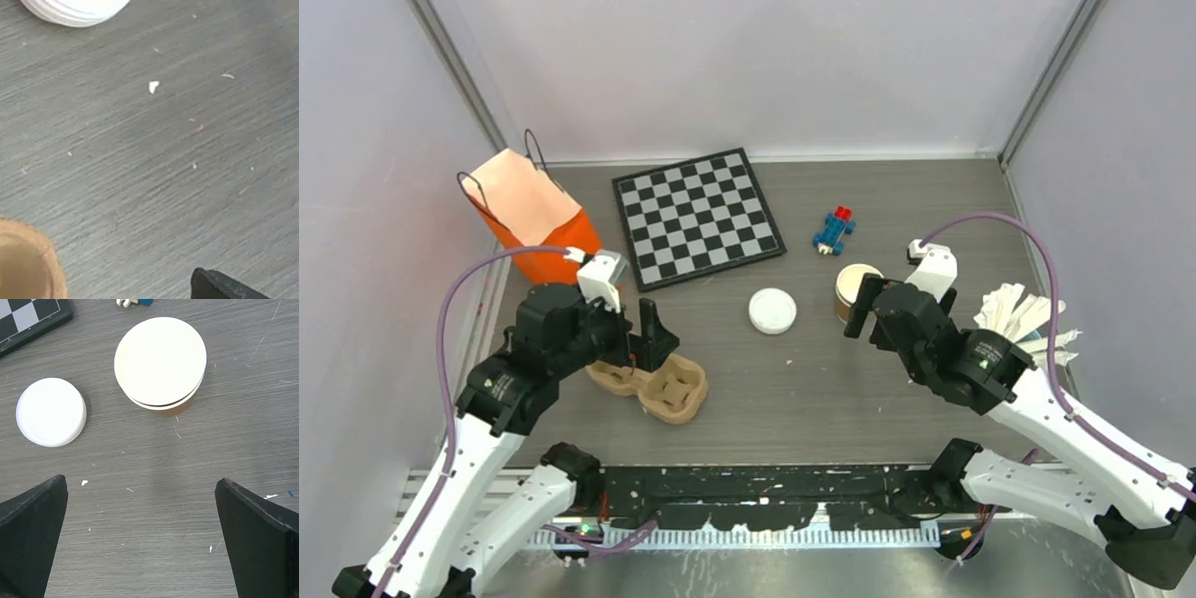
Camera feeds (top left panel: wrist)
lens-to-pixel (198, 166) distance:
44.8 cm
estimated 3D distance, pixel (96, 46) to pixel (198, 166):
11.1 cm
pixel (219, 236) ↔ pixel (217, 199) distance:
2.6 cm
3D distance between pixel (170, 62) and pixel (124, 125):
6.3 cm
